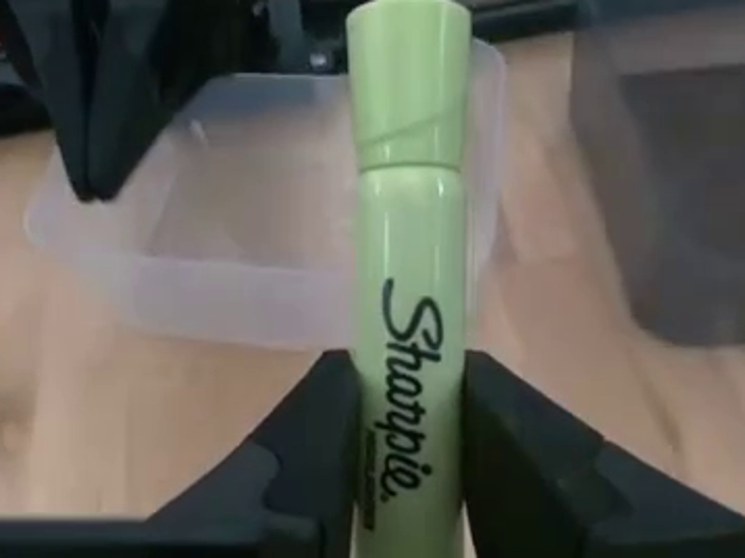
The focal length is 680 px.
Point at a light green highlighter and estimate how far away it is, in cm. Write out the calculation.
Location: (410, 36)
Edges: (357, 317), (464, 317)
Size in the image = 464 - 357 = 107 px
Physical size: about 1.5 cm
Distance from the camera = focal length * physical size / size in the image = 680 * 1.5 / 107 = 9.5 cm
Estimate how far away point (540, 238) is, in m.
0.349
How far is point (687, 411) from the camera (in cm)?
29.2
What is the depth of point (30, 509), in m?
0.300
